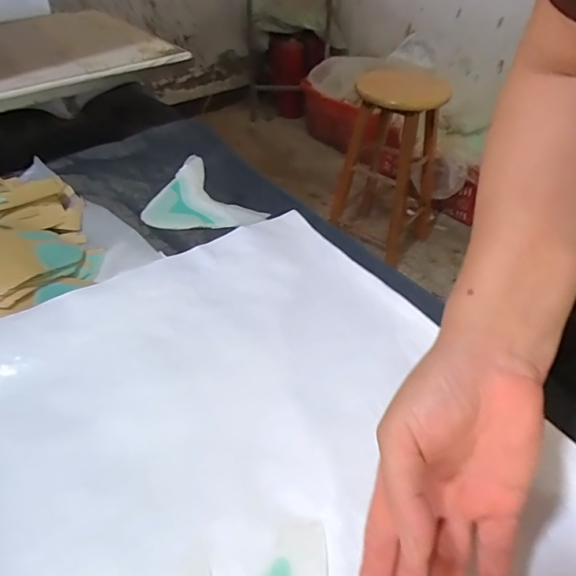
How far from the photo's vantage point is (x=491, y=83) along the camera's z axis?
6.308 ft

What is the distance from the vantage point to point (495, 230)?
0.274 meters

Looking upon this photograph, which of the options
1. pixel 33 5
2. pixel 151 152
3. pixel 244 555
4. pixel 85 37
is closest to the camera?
pixel 244 555

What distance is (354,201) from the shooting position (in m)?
1.741

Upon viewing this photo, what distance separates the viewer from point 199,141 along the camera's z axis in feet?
2.259

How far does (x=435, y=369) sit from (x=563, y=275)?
0.093 meters

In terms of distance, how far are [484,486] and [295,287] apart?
24.9cm

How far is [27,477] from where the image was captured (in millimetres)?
310

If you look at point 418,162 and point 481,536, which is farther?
point 418,162

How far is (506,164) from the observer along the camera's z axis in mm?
285

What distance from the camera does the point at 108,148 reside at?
2.274 ft

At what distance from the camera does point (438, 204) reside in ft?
6.173

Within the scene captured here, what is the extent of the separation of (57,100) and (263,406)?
531 mm

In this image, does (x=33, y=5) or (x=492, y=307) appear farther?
(x=33, y=5)

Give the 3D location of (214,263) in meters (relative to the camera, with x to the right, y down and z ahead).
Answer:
(-0.075, -0.025, 0.457)

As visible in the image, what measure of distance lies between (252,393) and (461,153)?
61.38 inches

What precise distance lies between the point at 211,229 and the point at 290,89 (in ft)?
7.535

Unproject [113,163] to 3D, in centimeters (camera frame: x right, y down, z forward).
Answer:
(-25.8, -18.4, 66.3)

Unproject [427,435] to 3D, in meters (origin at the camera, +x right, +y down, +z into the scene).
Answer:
(0.072, 0.076, 0.231)

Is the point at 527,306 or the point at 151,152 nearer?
the point at 527,306

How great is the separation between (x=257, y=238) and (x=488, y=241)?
0.264 meters

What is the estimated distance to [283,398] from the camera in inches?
14.13

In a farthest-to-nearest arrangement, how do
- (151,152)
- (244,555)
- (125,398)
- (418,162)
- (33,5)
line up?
(418,162) → (33,5) → (151,152) → (125,398) → (244,555)
